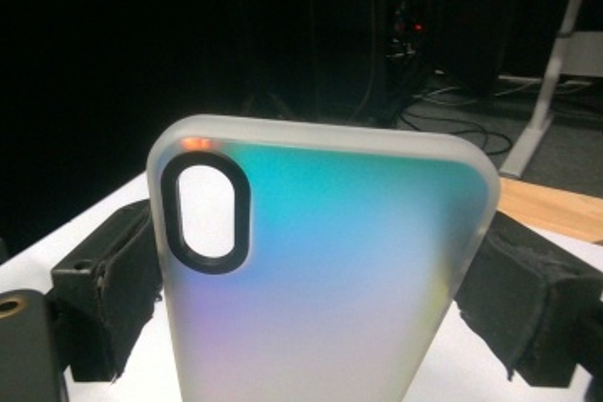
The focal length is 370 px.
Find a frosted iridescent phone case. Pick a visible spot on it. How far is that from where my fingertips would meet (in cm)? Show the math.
Where the fingertips would meet: pixel (294, 221), depth ~ 11.2 cm
Frosted iridescent phone case: pixel (314, 268), depth ~ 8.1 cm
Ahead = object depth - fingertip depth = 8.1 - 11.2 = -3.1 cm
Right of the fingertips ~ 0.2 cm
Down from the fingertips ~ 0.9 cm
Distance = sqrt(ahead**2 + right**2 + down**2) = sqrt((-3.1)**2 + 0.2**2 + 0.9**2) = 3.2 cm
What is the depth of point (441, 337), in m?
0.279
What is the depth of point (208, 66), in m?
1.406
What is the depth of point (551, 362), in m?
0.068
